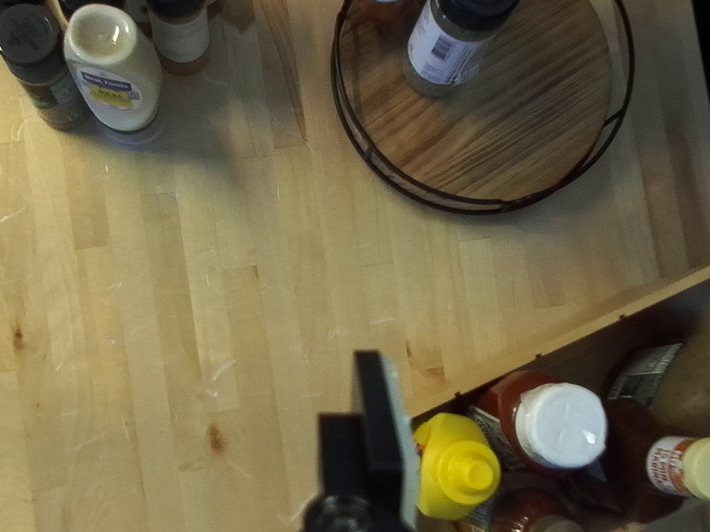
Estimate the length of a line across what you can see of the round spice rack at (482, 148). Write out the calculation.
True size ≈ 24.6 cm
Edges: (335, 104), (628, 104)
Apparent size = 628 - 335 = 293 px
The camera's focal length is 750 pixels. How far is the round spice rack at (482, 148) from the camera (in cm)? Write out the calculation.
Depth = focal length * true size / apparent size = 750 * 24.6 / 293 = 63.0 cm
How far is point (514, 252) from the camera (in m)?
0.625
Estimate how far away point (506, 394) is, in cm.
49.6
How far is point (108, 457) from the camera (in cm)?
58.7
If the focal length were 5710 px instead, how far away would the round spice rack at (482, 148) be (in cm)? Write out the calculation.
Depth = focal length * true size / apparent size = 5710 * 24.6 / 293 = 479.4 cm
